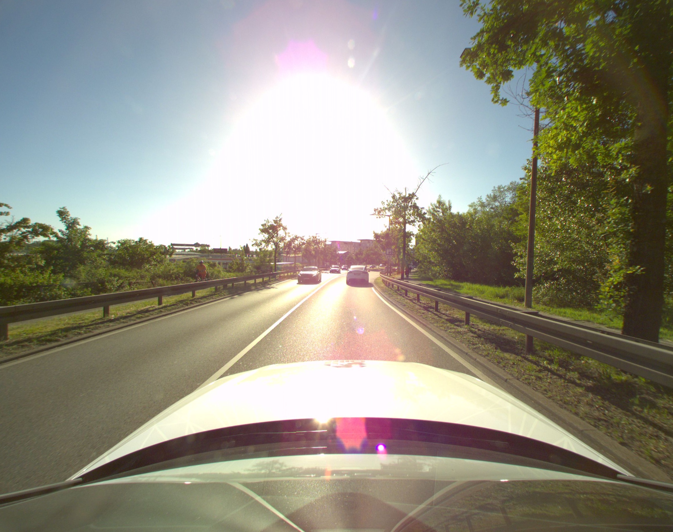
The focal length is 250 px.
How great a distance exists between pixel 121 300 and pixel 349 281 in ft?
49.6

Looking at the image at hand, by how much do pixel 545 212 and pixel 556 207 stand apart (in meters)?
0.38

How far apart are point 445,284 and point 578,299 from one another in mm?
9625

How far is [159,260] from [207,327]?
53.3 ft

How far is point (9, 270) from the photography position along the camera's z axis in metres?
8.34

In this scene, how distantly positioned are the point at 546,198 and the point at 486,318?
8325mm

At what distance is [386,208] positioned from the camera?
47.3ft

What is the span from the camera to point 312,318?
24.1ft

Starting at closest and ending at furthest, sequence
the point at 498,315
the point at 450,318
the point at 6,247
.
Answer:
the point at 498,315
the point at 450,318
the point at 6,247

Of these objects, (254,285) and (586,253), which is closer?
(586,253)

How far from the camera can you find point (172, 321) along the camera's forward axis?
6935 mm

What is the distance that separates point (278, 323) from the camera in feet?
22.0

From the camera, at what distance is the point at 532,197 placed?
412 inches

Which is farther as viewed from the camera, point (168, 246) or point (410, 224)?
point (168, 246)

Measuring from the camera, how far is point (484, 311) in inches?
191

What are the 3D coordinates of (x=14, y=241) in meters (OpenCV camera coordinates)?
(-13.08, -0.90, 10.08)

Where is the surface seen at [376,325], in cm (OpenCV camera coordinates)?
(92, 158, 660)

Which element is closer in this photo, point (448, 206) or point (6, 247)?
point (6, 247)

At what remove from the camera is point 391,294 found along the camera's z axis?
504 inches

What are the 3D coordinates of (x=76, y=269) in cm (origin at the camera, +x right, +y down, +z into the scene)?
(-1192, 23, 1135)

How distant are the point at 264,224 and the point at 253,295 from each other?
1354cm

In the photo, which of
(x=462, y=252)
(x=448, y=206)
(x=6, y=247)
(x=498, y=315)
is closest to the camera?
(x=498, y=315)

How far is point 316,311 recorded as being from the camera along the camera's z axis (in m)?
8.64
